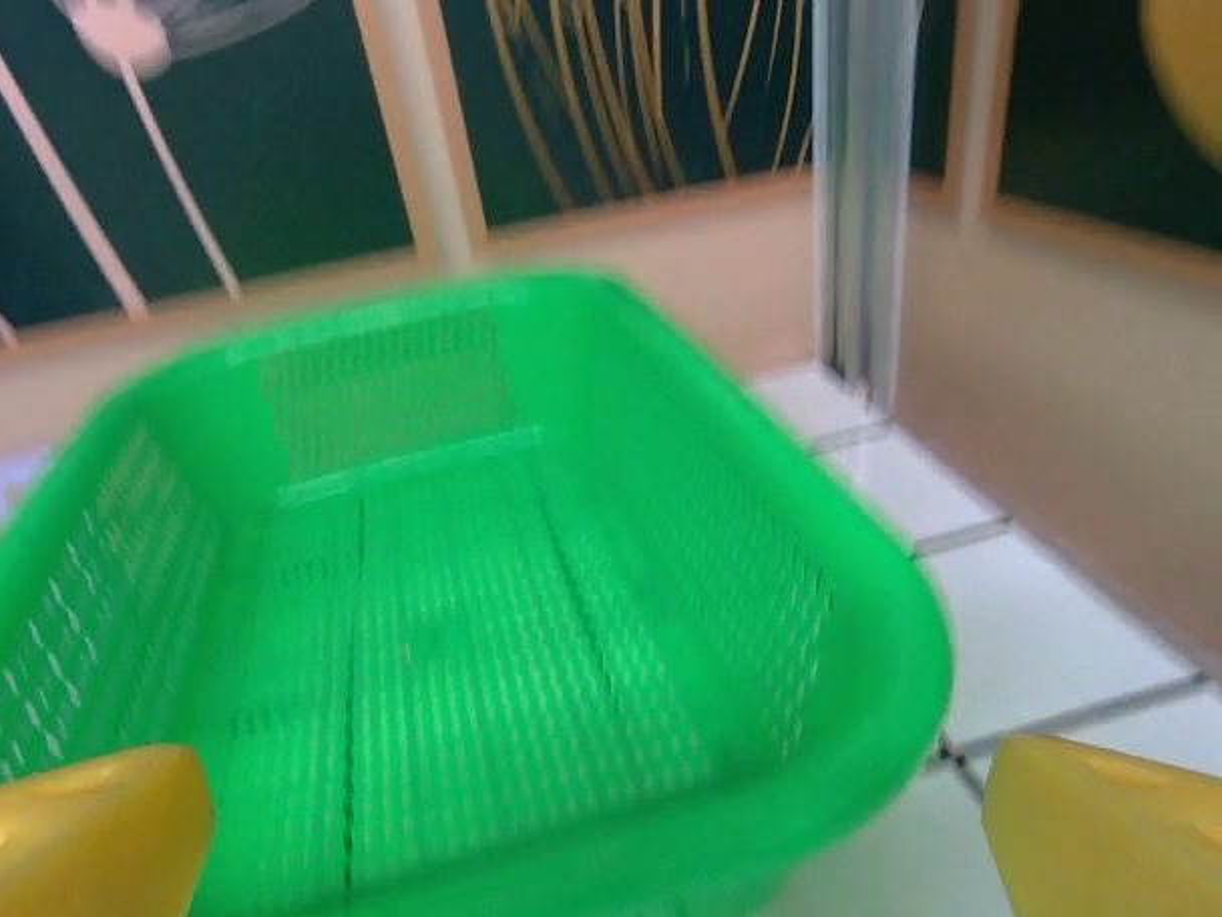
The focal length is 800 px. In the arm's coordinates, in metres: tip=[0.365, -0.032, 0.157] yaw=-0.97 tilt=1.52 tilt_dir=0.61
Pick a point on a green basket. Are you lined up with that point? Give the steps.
Green basket: at (531, 652)
Spot straight below the gripper: below the image
Error right in the image ≈ -0.045 m
Error up in the image ≈ 0.184 m
Image right, in the arm's axes = (cos(yaw), sin(yaw)) = (cos(-0.97), sin(-0.97)) = (0.565, -0.825)
Image up, in the arm's axes = (-sin(yaw), cos(yaw)) = (0.825, 0.565)
Move = error right × image right + error up × image up = -0.045 × (0.565, -0.825) + 0.184 × (0.825, 0.565) = (0.126, 0.141) m
New position = tip + move = (0.365, -0.032) + (0.126, 0.141) = (0.491, 0.109) m
Distance to move = √(0.126² + 0.141²) = 0.189 m
Lined up (within 0.02 m)? 0.189 ≥ 0.02, so no
